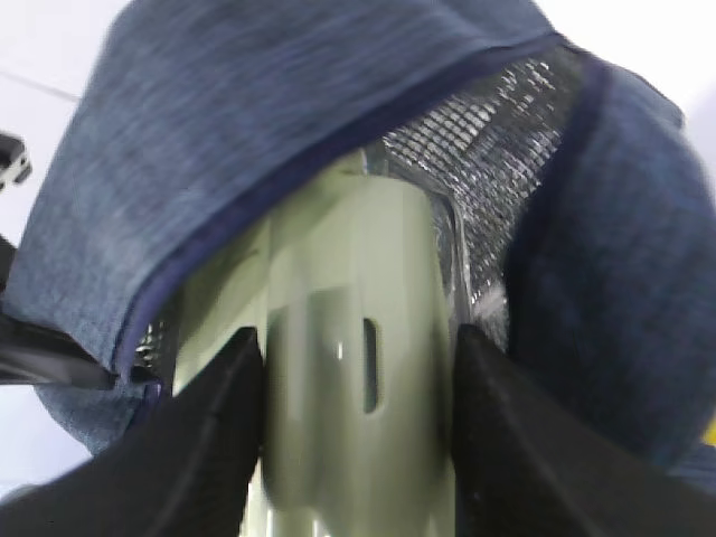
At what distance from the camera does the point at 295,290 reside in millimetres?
102

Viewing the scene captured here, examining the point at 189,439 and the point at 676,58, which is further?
the point at 676,58

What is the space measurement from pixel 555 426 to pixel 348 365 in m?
0.034

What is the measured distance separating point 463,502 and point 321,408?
1.38 inches

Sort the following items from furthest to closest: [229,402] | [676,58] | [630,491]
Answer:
[676,58] → [229,402] → [630,491]

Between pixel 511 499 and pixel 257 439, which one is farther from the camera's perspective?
pixel 257 439

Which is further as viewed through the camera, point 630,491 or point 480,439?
point 480,439

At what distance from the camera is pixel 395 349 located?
96 mm

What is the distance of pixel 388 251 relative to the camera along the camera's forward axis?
0.100m

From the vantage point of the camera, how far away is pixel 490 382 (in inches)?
3.60

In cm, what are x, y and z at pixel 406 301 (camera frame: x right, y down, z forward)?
(0.8, 1.0, 9.9)

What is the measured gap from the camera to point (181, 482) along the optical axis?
0.065 m

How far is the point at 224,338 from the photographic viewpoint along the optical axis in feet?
0.463

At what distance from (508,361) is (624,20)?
0.303m

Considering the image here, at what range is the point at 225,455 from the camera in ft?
0.276

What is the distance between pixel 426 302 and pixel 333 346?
0.063ft

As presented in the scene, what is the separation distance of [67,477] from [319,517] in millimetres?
43

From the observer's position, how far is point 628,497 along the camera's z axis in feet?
0.204

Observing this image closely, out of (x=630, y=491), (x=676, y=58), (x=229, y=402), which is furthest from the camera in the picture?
(x=676, y=58)

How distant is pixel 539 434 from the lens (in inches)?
3.04

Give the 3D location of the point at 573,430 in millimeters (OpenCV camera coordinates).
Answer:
(30, 26, 79)

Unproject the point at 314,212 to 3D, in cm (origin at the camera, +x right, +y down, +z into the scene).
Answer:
(-0.9, -0.7, 10.4)
